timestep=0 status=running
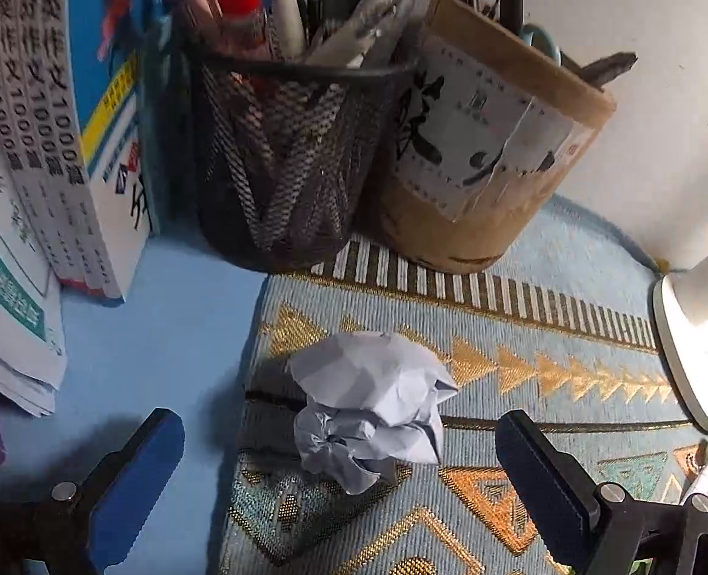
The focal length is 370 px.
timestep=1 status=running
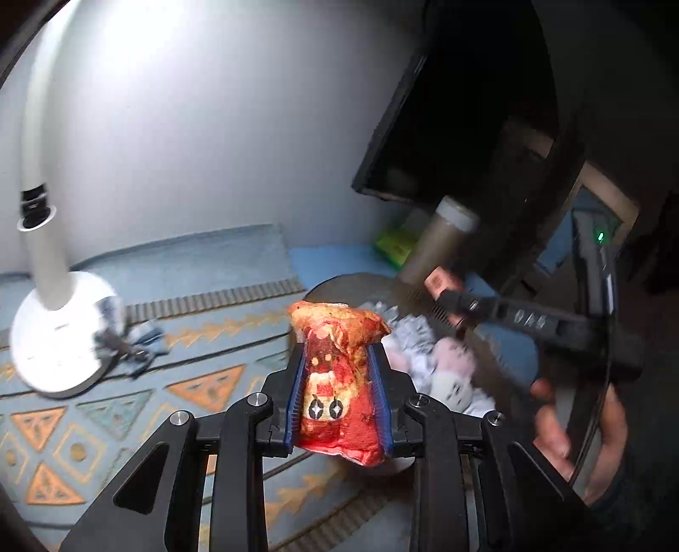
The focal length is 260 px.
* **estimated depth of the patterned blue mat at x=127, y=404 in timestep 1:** 15 cm
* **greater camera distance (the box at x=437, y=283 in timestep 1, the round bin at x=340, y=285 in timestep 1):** The round bin
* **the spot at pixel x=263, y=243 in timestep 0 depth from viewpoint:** 16 cm
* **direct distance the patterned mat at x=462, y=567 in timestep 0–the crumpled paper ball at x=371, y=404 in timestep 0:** 8 cm
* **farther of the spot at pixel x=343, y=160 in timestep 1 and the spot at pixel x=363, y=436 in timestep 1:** The spot at pixel x=343, y=160 in timestep 1
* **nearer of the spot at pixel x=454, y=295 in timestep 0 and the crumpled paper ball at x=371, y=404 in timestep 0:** The crumpled paper ball at x=371, y=404 in timestep 0
